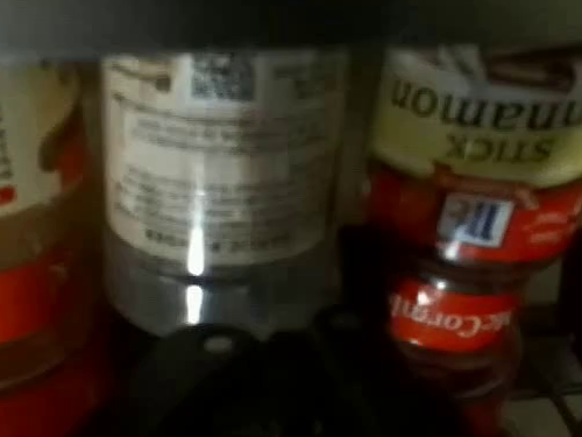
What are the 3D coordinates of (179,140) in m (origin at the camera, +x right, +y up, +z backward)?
(-0.018, 0.012, -0.135)

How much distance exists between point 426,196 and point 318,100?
0.024m

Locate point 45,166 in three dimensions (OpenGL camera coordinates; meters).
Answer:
(-0.040, 0.009, -0.141)

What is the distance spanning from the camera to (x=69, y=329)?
0.528 feet

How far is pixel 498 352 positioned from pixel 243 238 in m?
0.049

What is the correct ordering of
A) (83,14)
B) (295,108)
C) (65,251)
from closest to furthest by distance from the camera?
(83,14), (295,108), (65,251)

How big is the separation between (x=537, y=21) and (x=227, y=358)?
0.191 ft

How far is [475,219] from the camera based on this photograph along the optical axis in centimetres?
12.9

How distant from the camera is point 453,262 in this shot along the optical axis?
135 millimetres

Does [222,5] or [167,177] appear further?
[167,177]

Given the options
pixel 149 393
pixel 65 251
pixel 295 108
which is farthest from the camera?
pixel 65 251

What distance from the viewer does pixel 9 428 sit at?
160 mm

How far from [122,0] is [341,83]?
6.1 centimetres

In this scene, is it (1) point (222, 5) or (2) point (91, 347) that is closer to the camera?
(1) point (222, 5)

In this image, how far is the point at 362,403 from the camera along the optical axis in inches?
3.93

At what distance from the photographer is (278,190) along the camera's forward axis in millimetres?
141

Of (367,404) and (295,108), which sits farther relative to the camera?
(295,108)

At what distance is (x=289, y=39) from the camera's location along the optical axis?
0.091 meters

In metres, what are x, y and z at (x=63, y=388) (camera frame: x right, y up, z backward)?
(-0.042, -0.032, -0.162)

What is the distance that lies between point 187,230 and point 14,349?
41 mm

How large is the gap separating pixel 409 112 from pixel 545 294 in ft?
0.362

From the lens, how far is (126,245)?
152mm

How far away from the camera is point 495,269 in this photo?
13.4cm
